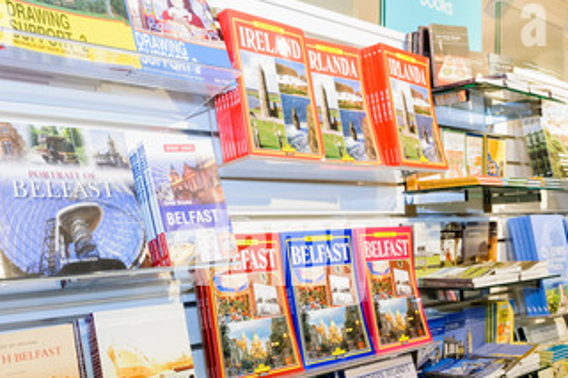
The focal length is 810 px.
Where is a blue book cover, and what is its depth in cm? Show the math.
Position in the image: (325, 297)
Edge pixels: (311, 231), (338, 362)
Size in pixels = √((338 − 311)² + (362 − 231)²) = 134 px
Physical size ≈ 22.0 cm
Depth = focal length × physical size ÷ size in pixels = 810 × 22.0 ÷ 134 = 133.0 cm
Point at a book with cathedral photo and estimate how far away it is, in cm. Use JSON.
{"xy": [57, 199], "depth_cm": 103.6}
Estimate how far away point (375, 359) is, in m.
1.352
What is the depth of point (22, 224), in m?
0.998
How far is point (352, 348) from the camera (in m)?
1.336
